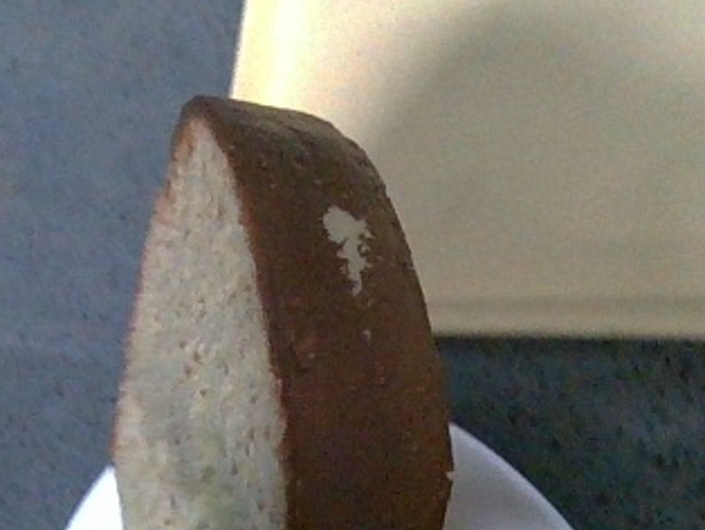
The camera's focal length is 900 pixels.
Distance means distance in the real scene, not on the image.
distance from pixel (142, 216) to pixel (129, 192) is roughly 0.015 m
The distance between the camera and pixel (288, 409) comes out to 0.080 m.
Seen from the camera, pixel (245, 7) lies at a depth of 0.291 m.
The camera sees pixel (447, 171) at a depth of 0.230 m.
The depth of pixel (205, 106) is 0.111 m.
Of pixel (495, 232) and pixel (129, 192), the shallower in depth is pixel (495, 232).
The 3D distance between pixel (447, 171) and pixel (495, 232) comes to 0.023 m.
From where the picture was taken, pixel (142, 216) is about 0.321 m away.
